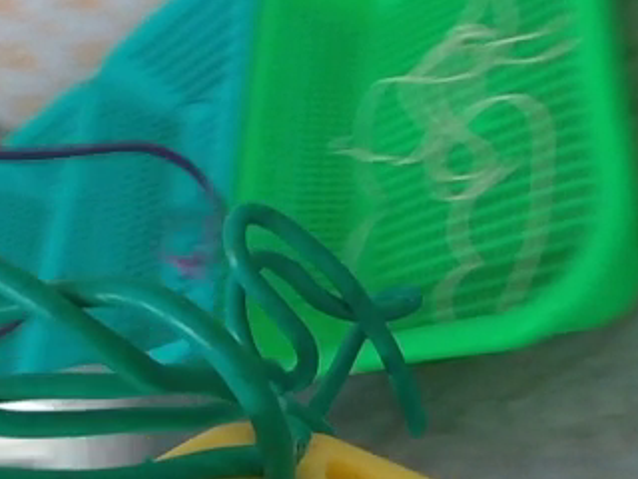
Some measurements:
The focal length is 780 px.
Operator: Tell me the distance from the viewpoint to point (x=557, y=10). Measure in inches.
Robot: Around 19.2 inches
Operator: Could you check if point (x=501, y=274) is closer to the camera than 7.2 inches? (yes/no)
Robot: No
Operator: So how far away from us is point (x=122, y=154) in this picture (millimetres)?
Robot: Around 751 millimetres
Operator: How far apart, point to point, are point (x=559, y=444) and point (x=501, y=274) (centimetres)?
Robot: Around 9.8 centimetres
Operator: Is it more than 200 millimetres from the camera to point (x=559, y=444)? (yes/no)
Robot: Yes
